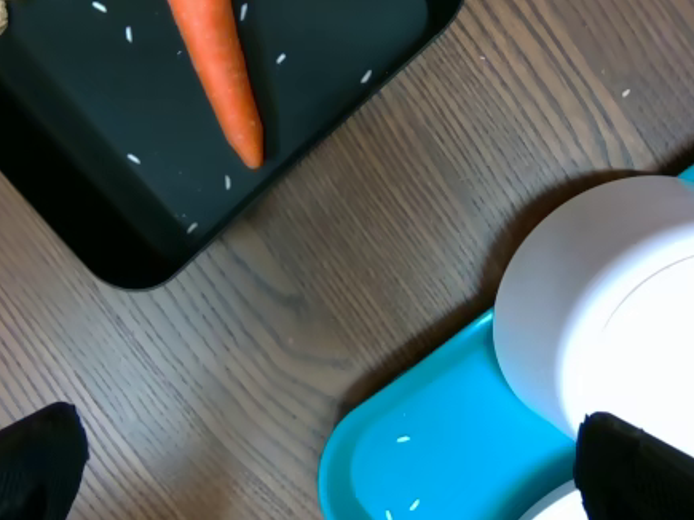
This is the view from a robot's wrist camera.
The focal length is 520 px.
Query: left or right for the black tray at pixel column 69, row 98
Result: left
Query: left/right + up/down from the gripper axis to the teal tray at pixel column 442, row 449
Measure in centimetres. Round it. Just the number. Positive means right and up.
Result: +5, -12
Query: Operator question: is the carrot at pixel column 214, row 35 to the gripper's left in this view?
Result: yes
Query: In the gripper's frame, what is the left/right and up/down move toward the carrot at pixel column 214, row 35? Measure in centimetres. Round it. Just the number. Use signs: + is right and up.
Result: -5, +6
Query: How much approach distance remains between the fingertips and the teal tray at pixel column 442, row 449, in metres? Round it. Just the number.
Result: 0.11
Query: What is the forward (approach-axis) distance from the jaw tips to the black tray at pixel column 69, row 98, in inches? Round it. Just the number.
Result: 7
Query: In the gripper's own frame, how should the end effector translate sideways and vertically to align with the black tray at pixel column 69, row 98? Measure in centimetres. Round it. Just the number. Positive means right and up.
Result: -12, +3
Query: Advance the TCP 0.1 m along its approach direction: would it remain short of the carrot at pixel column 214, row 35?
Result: yes
